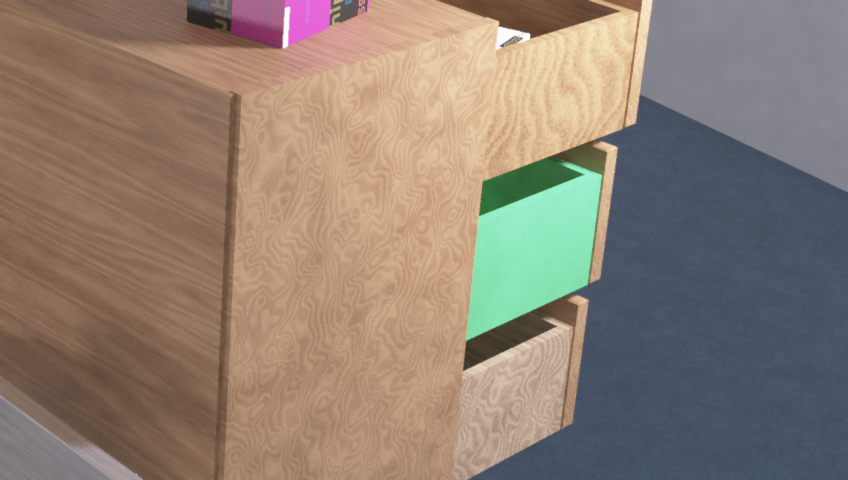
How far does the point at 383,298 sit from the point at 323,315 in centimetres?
5.3

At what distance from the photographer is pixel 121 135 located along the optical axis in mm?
1095

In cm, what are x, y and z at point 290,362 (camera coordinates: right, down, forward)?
(-7.8, 7.2, 113.1)

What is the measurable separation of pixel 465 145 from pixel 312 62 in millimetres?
146

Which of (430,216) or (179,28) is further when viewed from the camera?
(430,216)

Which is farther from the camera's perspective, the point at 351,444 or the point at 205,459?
the point at 351,444

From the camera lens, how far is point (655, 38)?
4.730 metres

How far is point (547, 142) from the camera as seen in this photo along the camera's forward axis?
1.285 meters

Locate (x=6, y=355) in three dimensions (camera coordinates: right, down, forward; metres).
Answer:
(-0.266, 0.074, 1.235)

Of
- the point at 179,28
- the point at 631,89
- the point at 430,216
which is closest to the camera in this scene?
the point at 179,28

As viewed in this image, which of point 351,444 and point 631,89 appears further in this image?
point 631,89

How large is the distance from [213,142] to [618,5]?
1.278 feet

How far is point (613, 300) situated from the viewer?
374.1cm

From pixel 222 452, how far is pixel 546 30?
1.371ft

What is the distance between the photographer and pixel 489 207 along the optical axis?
1419mm

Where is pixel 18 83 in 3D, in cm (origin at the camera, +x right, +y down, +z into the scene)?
(-24.0, -9.3, 114.8)

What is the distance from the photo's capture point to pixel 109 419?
117.7 centimetres

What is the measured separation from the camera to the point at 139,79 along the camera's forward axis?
42.15 inches

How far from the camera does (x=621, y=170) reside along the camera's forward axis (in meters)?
4.347

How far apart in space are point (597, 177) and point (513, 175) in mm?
74

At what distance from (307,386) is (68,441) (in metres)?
0.147

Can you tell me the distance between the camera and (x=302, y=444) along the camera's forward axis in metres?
1.167

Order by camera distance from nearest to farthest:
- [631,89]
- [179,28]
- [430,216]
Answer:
[179,28], [430,216], [631,89]
